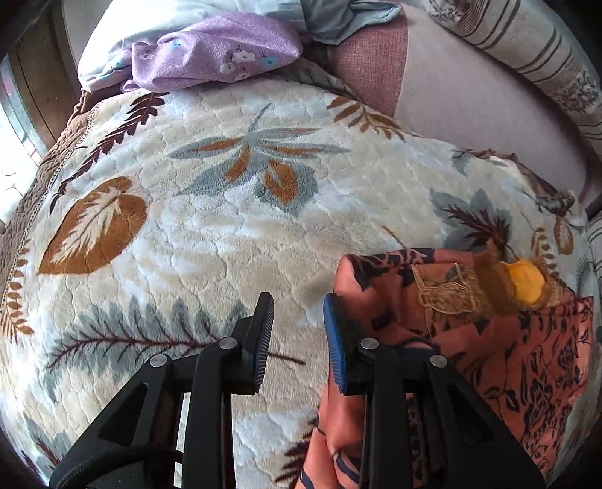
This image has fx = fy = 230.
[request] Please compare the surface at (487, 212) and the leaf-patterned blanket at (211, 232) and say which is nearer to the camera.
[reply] the leaf-patterned blanket at (211, 232)
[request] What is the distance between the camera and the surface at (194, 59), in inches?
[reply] about 6.7 in
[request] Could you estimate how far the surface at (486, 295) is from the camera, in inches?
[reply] about 5.8 in
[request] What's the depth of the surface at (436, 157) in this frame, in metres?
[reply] about 0.251 m
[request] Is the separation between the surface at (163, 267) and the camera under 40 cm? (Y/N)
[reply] Y
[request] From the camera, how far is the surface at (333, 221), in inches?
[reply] about 7.3 in
